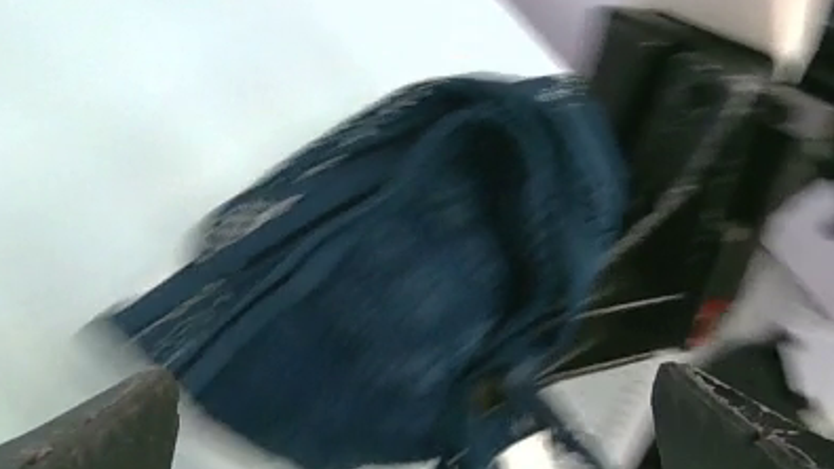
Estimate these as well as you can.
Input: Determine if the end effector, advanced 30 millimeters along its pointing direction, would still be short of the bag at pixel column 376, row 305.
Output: yes
